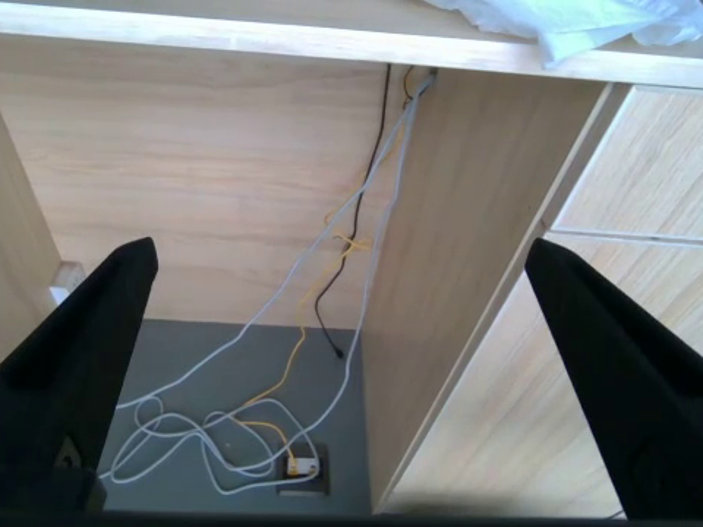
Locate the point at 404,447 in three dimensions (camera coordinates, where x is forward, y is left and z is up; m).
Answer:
(0.818, -0.090, -0.305)

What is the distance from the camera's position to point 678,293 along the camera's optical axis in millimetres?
483

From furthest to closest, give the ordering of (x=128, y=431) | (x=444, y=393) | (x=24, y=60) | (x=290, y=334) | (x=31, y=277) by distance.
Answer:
(x=290, y=334), (x=128, y=431), (x=31, y=277), (x=24, y=60), (x=444, y=393)

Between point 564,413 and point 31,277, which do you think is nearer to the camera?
point 564,413

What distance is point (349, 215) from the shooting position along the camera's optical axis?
1.05 m

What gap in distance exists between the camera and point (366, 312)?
1.21 metres

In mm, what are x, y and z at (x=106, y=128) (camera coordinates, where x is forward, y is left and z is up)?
(885, 451, 251)

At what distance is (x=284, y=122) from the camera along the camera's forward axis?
0.90 m

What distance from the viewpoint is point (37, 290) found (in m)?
1.00

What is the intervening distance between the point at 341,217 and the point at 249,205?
0.20 m

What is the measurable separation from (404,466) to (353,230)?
0.49 m

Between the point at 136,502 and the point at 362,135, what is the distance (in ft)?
2.93

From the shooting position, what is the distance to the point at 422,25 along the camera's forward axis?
303 mm

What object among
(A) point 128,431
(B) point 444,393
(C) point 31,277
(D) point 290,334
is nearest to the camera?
(B) point 444,393

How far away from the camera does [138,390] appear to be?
114.5 cm

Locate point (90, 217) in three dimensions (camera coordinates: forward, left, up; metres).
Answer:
(1.028, 0.561, 0.099)

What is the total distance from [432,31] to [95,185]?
88.1cm

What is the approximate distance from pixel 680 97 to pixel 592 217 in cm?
10.4

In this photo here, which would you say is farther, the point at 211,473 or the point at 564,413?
the point at 211,473

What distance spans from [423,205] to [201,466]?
74.6cm

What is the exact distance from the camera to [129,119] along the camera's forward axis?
875 mm

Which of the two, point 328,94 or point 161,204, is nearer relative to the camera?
point 328,94

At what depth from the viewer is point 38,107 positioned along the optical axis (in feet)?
2.78
